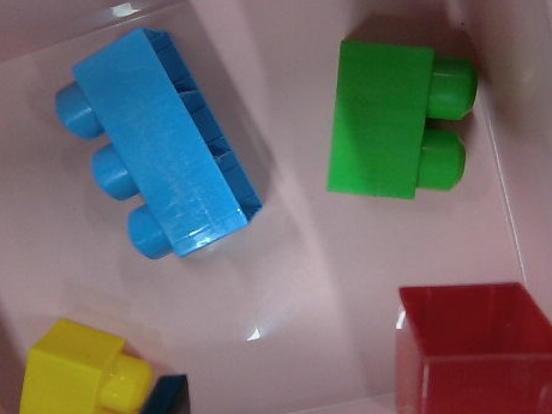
The sideways and vertical offset from the gripper's axis to the red block at (483, 361) is 24 mm to the right and 26 mm up.
The sideways and vertical offset from the gripper's axis to the yellow block at (85, 389) is 125 mm to the left and 53 mm down.
Depth-wise, along the approach, the yellow block at (85, 389) lies in front of the fingers by 111 mm.
